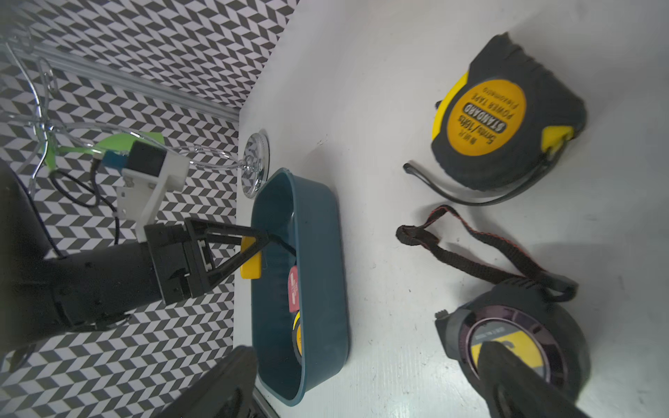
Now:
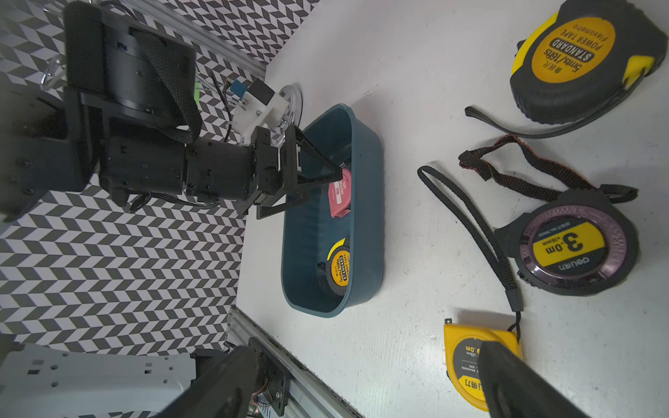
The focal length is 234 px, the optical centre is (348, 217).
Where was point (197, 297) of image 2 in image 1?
[193, 352]
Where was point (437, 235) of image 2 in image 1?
[393, 304]
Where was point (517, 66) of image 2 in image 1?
[436, 131]
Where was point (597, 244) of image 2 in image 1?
[535, 359]
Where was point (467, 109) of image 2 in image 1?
[406, 166]
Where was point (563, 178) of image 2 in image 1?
[506, 251]
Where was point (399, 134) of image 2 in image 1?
[351, 188]
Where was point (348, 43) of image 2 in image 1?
[301, 89]
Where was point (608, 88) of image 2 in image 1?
[527, 163]
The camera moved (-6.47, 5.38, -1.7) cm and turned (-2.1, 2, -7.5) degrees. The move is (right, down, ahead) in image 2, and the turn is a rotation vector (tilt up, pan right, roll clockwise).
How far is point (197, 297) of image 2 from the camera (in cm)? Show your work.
Same point in image 1: (193, 352)
Lens distortion: small, but non-square pixels can throw off triangulation
Estimated depth: about 64.5 cm
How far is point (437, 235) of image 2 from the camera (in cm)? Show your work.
Same point in image 1: (393, 304)
Lens distortion: small
Without the rotation = (393, 304) rotated by (2.1, -2, 7.5) degrees = (373, 298)
Shift in x = 373 - 437 = -64 px
Pixels from centre = 373 - 348 = 25 px
Depth = (focal length * move right - pixels from centre * move ahead) / shift = (234 * (-6.47) - 25 * (-1.7)) / (-64) = (-1513.98 - (-42.5)) / (-64) = -1471.48 / (-64) = 23.0 cm
